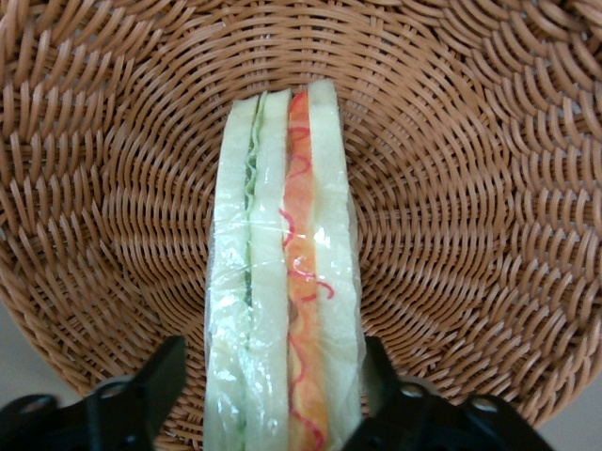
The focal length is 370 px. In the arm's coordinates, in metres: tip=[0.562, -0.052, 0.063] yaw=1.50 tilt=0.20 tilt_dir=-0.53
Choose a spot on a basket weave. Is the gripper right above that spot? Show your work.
Basket weave: pixel (451, 187)
Spot straight below the gripper: (290, 289)
Offset right in the picture ≈ 0.083 m
Offset up in the picture ≈ 0.062 m
Picture right, in the arm's axes = (cos(yaw), sin(yaw)) = (cos(1.50), sin(1.50)) = (0.071, 0.997)
Picture up, in the arm's axes = (-sin(yaw), cos(yaw)) = (-0.997, 0.071)
Move = offset right × picture right + offset up × picture up = 0.083 × (0.071, 0.997) + 0.062 × (-0.997, 0.071) = (-0.056, 0.087) m
New position = tip + move = (0.562, -0.052) + (-0.056, 0.087) = (0.506, 0.035) m
Distance to move = √((-0.056)² + 0.087²) = 0.103 m
Lined up (within 0.02 m)? 0.103 ≥ 0.02, so no
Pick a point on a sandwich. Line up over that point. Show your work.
Sandwich: pixel (282, 283)
Spot straight below the gripper: (290, 289)
Offset right in the picture ≈ 0.008 m, after correcting for the viewing angle (in raw pixels, the point is left of the landing spot)
Offset up in the picture ≈ 0.048 m
Picture right, in the arm's axes = (cos(yaw), sin(yaw)) = (cos(1.50), sin(1.50)) = (0.071, 0.997)
Picture up, in the arm's axes = (-sin(yaw), cos(yaw)) = (-0.997, 0.071)
Move = offset right × picture right + offset up × picture up = 0.008 × (0.071, 0.997) + 0.048 × (-0.997, 0.071) = (-0.047, 0.011) m
New position = tip + move = (0.562, -0.052) + (-0.047, 0.011) = (0.515, -0.041) m
Distance to move = √((-0.047)² + 0.011²) = 0.048 m
Already lined up (within 0.02 m)? 0.048 ≥ 0.02, so no
